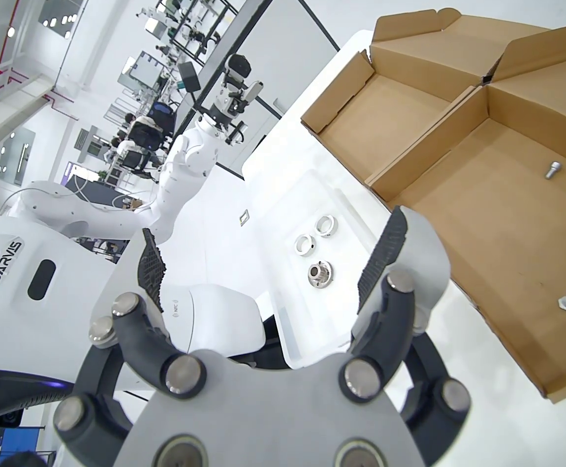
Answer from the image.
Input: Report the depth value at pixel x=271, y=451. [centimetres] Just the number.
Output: 4.9
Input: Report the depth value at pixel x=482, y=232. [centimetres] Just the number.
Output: 31.6
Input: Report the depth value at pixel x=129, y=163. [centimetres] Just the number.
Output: 377.5
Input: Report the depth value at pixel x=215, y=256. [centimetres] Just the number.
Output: 236.5
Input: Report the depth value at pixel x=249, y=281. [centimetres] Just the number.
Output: 183.5
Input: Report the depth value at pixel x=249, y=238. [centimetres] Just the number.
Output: 201.2
